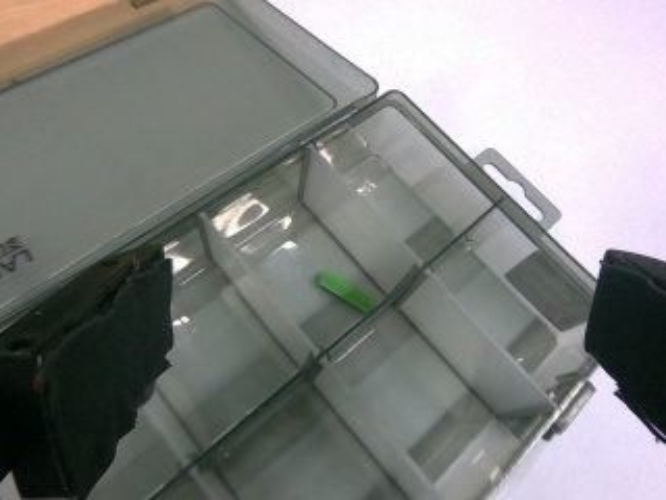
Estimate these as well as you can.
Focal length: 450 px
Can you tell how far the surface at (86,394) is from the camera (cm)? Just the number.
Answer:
6.4
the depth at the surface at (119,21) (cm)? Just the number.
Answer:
23.1
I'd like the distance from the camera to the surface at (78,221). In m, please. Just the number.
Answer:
0.179
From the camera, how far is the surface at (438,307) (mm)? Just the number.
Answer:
166
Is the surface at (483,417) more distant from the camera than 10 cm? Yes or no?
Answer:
yes
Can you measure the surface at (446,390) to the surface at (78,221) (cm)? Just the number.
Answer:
16.2
